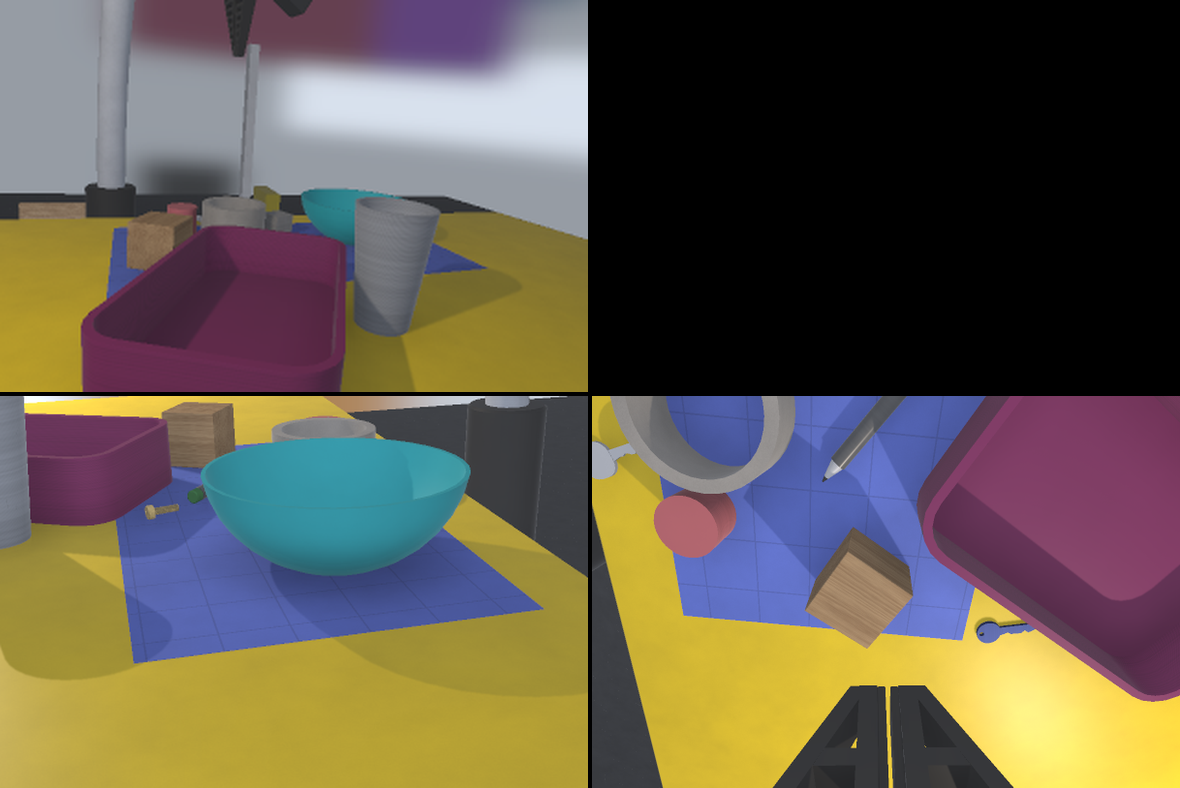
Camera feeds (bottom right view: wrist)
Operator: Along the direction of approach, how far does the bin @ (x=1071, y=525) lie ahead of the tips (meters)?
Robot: 0.232 meters
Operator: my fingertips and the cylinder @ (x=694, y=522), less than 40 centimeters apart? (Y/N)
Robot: Y
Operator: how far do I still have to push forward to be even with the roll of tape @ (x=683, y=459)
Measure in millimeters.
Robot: 216 millimeters
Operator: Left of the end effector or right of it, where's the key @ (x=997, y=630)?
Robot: right
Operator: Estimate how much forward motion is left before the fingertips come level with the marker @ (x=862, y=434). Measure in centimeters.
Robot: 22.9 centimeters
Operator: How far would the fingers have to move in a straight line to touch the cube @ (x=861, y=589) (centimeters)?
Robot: 19.8 centimeters
